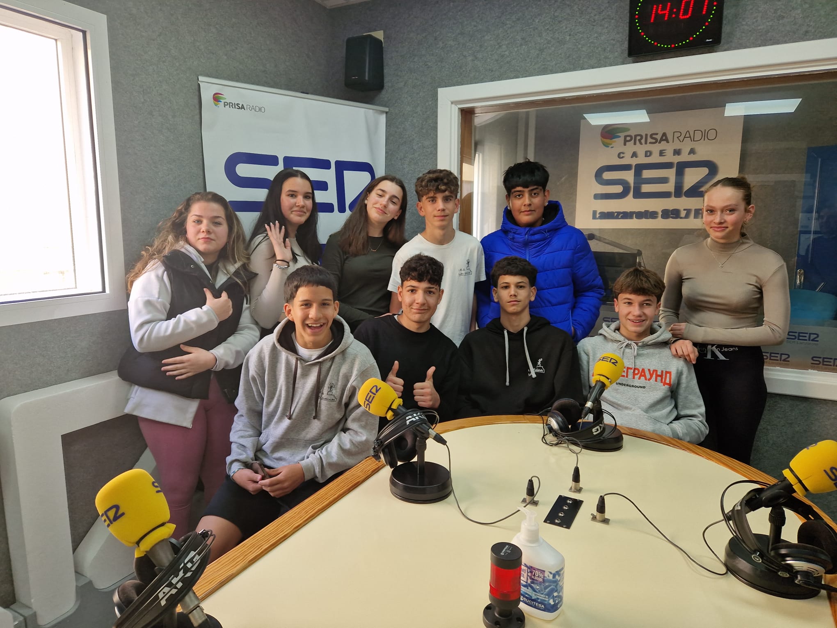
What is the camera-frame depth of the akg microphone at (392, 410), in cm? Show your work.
Edges: (367, 379), (443, 444)
True span across the line of sight: about 22.5 cm
Span in pixels = sqrt((443 - 367)^2 + (444 - 379)^2) = 100 px
Focal length: about 540 px
Distance from the camera = focal length * true span / span in pixels = 540 * 22.5 / 100 = 121.5 cm
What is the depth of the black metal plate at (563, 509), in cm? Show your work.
Edges: (569, 497), (555, 525)
True span across the line of sight: about 6.6 cm
Span in pixels = sqrt((569 - 555)^2 + (525 - 497)^2) = 31 px
Distance from the camera = focal length * true span / span in pixels = 540 * 6.6 / 31 = 115.0 cm
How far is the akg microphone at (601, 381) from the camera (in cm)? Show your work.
Edges: (621, 358), (580, 418)
True span across the line of sight: about 18.4 cm
Span in pixels = sqrt((621 - 580)^2 + (418 - 358)^2) = 73 px
Distance from the camera = focal length * true span / span in pixels = 540 * 18.4 / 73 = 136.1 cm
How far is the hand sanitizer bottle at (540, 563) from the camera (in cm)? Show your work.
Edges: (532, 510), (545, 619)
True span across the line of sight: about 16.8 cm
Span in pixels = sqrt((545 - 532)^2 + (619 - 510)^2) = 110 px
Distance from the camera = focal length * true span / span in pixels = 540 * 16.8 / 110 = 82.5 cm
